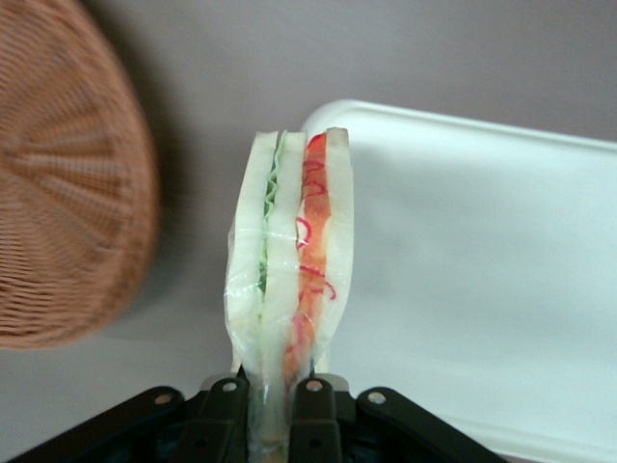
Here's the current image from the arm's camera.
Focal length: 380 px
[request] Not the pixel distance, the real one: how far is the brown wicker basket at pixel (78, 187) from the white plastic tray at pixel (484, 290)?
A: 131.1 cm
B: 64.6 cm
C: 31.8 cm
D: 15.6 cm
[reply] C
